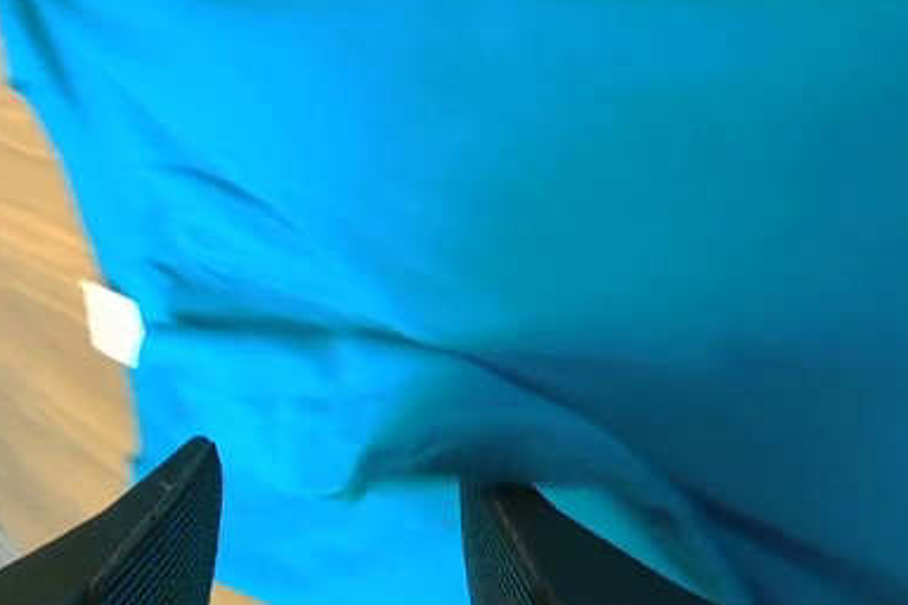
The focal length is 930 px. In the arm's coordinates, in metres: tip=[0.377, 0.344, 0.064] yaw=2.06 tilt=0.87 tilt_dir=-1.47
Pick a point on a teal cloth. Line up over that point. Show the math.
Teal cloth: at (736, 258)
Going straight down, the gripper lands at: (472, 376)
Error right in the image ≈ 0.042 m
Error up in the image ≈ 0.038 m
Image right, in the arm's axes = (cos(yaw), sin(yaw)) = (cos(2.06), sin(2.06)) = (-0.470, 0.883)
Image up, in the arm's axes = (-sin(yaw), cos(yaw)) = (-0.883, -0.470)
Move = error right × image right + error up × image up = 0.042 × (-0.470, 0.883) + 0.038 × (-0.883, -0.470) = (-0.053, 0.019) m
New position = tip + move = (0.377, 0.344) + (-0.053, 0.019) = (0.324, 0.363) m
Distance to move = √((-0.053)² + 0.019²) = 0.056 m
Lined up before the move (within 0.02 m)? 0.056 ≥ 0.02, so no
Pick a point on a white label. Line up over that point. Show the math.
White label: at (117, 329)
Going straight down, the gripper lands at: (472, 376)
Error right in the image ≈ -0.161 m
Error up in the image ≈ -0.067 m, after correcting for the viewing angle (in raw pixels, the point is above the landing spot)
Image right, in the arm's axes = (cos(yaw), sin(yaw)) = (cos(2.06), sin(2.06)) = (-0.470, 0.883)
Image up, in the arm's axes = (-sin(yaw), cos(yaw)) = (-0.883, -0.470)
Move = error right × image right + error up × image up = -0.161 × (-0.470, 0.883) + (-0.067) × (-0.883, -0.470) = (0.135, -0.111) m
New position = tip + move = (0.377, 0.344) + (0.135, -0.111) = (0.512, 0.233) m
Distance to move = √(0.135² + (-0.111)²) = 0.175 m
Lined up before the move (within 0.02 m)? 0.175 ≥ 0.02, so no
